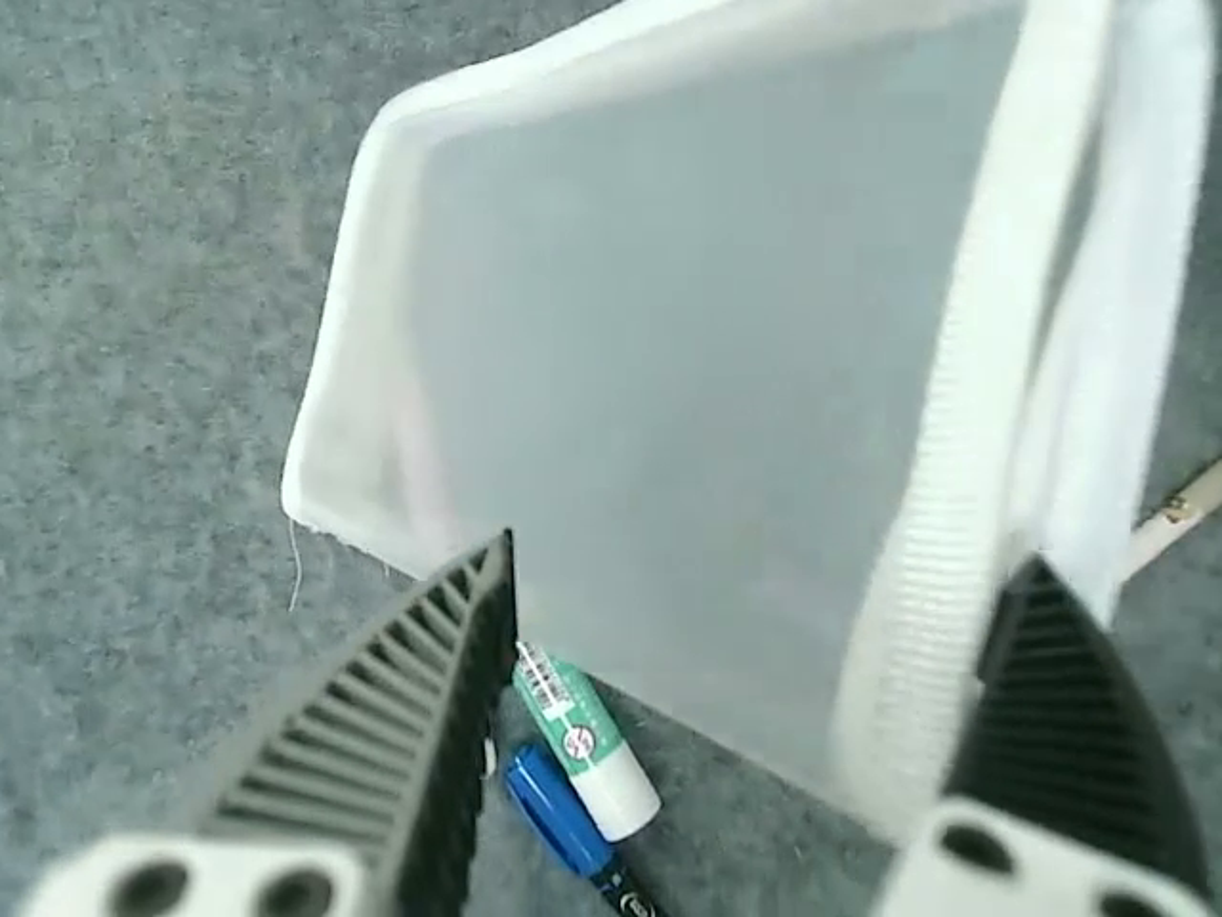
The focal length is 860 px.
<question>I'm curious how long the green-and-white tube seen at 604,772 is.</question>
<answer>6.2 centimeters</answer>
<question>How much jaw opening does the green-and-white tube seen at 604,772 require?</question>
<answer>1.9 centimeters</answer>
